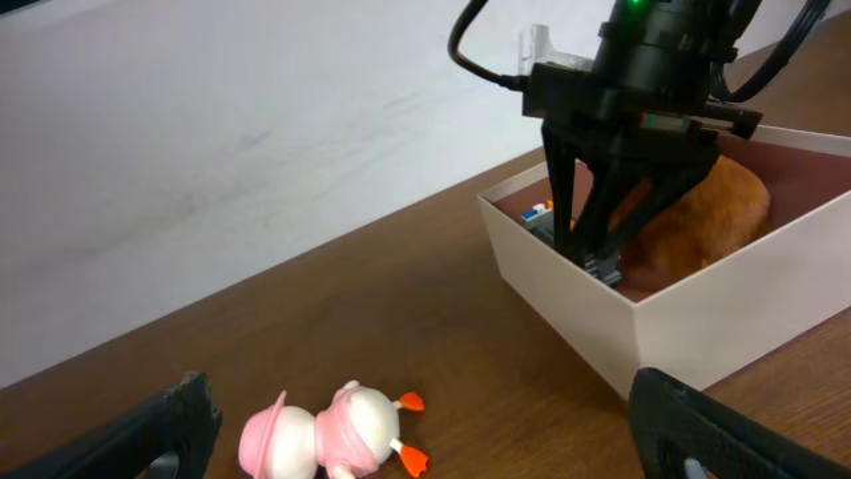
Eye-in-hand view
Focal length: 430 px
Depth-wise, along the approach, the pink duck toy lies in front of the fingers by 11.6 centimeters.
To line up with the pink duck toy, the gripper must shift left.
